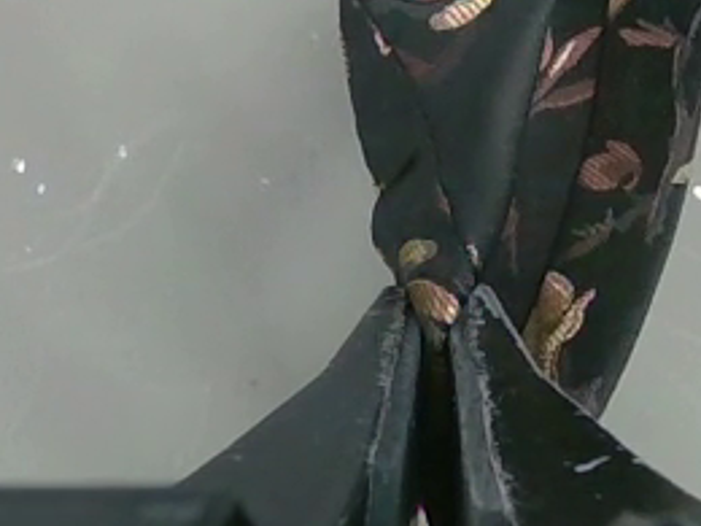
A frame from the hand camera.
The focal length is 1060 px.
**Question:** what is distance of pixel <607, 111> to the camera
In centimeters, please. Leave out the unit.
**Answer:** 16.3

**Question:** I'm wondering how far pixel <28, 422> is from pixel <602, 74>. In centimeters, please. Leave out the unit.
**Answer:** 12.9

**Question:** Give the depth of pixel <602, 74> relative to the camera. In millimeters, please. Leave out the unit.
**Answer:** 164

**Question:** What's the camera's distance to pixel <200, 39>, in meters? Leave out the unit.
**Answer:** 0.225

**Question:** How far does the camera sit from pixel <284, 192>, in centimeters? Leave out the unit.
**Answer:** 21.8

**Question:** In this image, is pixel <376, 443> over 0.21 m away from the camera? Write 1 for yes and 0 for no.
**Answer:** 0

